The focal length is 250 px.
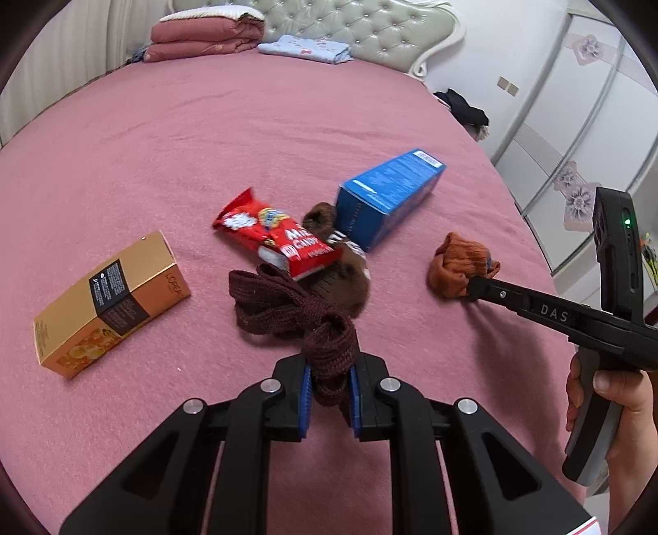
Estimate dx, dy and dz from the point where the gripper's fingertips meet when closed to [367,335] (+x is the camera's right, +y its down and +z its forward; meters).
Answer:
(0.027, 0.007, 0.042)

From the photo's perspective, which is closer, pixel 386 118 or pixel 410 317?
pixel 410 317

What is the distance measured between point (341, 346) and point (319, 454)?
82mm

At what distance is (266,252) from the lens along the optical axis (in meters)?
0.163

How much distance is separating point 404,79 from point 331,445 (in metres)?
1.596

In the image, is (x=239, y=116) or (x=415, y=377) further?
(x=239, y=116)

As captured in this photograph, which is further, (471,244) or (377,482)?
(471,244)

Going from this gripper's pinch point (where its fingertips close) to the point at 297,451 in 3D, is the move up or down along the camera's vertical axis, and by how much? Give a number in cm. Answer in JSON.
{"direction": "down", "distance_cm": 6.6}

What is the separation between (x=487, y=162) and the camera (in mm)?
531

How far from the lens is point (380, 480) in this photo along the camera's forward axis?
0.114 metres

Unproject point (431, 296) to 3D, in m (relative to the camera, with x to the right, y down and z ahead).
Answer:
(0.088, 0.018, 0.208)

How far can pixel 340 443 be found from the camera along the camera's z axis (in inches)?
4.97

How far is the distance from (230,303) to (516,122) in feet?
7.668

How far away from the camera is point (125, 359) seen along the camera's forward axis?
11.9cm

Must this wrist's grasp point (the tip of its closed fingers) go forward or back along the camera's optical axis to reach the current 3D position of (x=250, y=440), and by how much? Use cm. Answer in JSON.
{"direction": "back", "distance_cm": 7.7}

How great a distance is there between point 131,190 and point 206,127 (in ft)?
0.546

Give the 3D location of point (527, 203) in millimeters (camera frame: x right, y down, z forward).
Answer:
(1369, -492, 1304)

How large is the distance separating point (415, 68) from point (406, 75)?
146 mm

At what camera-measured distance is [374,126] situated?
41.8cm

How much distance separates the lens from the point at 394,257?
0.224m

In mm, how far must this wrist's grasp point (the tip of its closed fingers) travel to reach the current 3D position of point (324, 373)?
42

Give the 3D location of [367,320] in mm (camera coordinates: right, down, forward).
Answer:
(27, 33, 180)

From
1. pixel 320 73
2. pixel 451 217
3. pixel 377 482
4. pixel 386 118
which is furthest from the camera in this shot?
pixel 320 73

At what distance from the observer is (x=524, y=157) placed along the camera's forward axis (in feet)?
4.327

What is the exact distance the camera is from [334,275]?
0.553ft

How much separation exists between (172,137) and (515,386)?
51.1 centimetres

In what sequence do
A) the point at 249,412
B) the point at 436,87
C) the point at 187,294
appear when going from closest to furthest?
the point at 249,412
the point at 187,294
the point at 436,87
